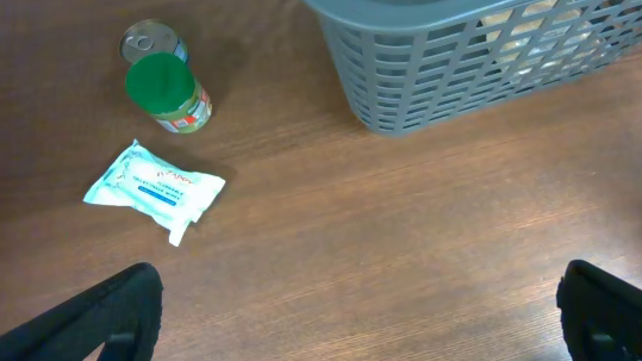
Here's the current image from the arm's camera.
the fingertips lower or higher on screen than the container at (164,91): lower
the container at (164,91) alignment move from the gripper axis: 9 inches left, 2 inches down
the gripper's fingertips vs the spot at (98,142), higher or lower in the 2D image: lower
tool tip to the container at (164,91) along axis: 13 inches
